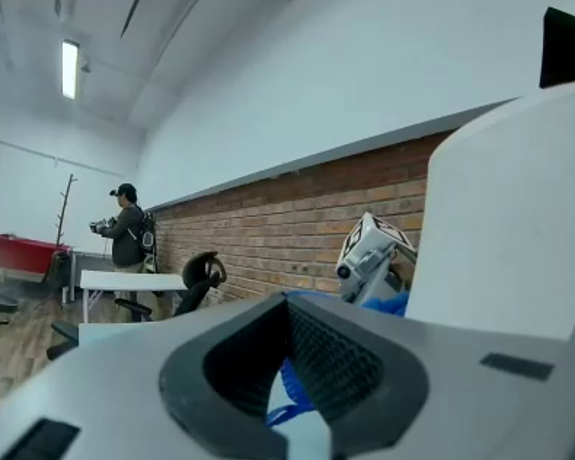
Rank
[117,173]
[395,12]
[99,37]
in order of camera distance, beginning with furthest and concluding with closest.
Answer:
[117,173] > [99,37] > [395,12]

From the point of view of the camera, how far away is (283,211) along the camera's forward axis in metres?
1.14

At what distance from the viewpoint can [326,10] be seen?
2.713ft

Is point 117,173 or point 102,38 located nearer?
point 102,38

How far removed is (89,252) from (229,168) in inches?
132.60

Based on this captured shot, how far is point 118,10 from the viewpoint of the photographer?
0.98 metres

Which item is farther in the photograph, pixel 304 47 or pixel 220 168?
pixel 220 168

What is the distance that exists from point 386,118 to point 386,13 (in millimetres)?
538

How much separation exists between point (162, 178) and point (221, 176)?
1413 millimetres

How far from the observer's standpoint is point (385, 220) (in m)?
0.78

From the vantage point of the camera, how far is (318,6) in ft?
2.85

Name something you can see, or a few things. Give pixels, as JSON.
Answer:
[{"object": "shade", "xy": [532, 201]}, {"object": "person", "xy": [125, 233]}]

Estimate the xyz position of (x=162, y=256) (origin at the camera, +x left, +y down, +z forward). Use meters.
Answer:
(1.436, 0.354, 2.380)

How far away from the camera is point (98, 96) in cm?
255.8

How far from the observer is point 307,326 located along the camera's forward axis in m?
0.10

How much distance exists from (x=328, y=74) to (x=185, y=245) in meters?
1.80

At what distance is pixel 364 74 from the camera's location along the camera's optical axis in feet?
2.28

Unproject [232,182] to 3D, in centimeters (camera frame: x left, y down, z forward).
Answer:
(33.8, -28.1, 128.7)
